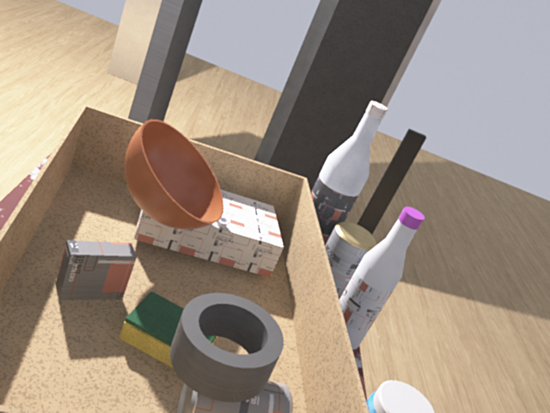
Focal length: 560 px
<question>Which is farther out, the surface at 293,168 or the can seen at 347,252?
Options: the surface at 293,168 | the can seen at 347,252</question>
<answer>the surface at 293,168</answer>
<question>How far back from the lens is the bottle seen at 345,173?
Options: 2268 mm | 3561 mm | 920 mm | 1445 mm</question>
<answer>920 mm</answer>
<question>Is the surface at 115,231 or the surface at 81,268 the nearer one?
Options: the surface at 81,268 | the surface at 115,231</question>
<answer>the surface at 81,268</answer>
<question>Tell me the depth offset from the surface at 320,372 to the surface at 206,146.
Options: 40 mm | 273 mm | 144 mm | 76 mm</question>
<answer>273 mm</answer>
